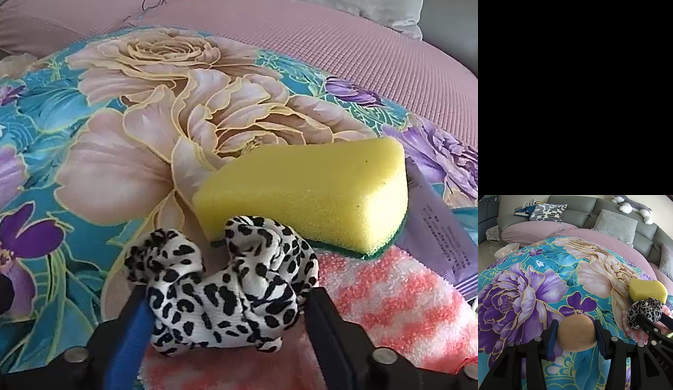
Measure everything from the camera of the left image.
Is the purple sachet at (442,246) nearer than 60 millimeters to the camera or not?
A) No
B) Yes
A
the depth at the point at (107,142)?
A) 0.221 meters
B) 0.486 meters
A
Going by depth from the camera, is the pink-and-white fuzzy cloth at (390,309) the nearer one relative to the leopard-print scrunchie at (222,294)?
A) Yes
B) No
B
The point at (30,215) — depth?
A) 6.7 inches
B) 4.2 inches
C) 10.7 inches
A
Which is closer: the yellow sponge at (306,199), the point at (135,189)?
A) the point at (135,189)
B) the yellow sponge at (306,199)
B
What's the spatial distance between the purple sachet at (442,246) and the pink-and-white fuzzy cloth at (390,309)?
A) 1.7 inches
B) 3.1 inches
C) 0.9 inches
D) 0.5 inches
A
